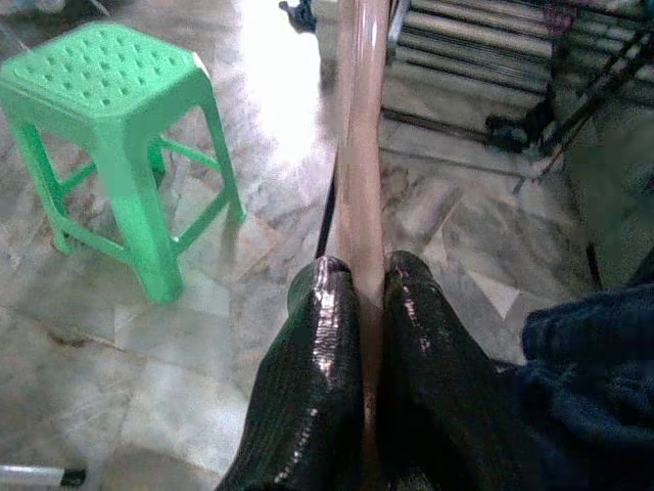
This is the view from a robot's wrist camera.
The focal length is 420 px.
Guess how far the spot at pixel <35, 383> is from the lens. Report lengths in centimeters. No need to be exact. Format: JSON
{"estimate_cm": 76}

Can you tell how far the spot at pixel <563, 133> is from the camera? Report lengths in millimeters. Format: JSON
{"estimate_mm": 1206}

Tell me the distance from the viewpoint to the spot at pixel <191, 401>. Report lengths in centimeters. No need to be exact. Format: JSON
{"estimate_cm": 77}

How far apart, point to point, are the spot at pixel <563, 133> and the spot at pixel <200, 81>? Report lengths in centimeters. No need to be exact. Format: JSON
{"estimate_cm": 103}

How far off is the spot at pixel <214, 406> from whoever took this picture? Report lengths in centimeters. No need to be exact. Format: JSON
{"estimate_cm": 77}

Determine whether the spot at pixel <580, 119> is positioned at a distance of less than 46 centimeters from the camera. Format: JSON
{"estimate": false}

